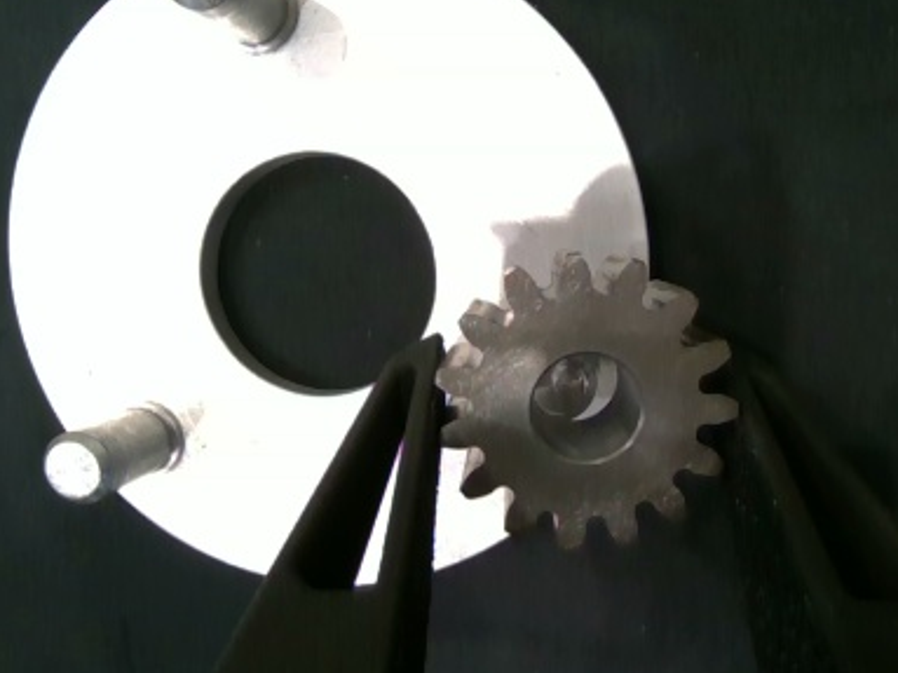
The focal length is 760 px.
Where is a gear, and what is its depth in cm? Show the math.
Position in the image: (545, 423)
Endpoints: (577, 255), (598, 517)
Apparent size = sqrt((598 - 577)^2 + (517 - 255)^2) = 263 px
Actual size ≈ 3.7 cm
Distance = focal length * actual size / apparent size = 760 * 3.7 / 263 = 10.7 cm
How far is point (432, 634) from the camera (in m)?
0.17
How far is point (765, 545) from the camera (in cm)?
9.4
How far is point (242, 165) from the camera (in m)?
0.15
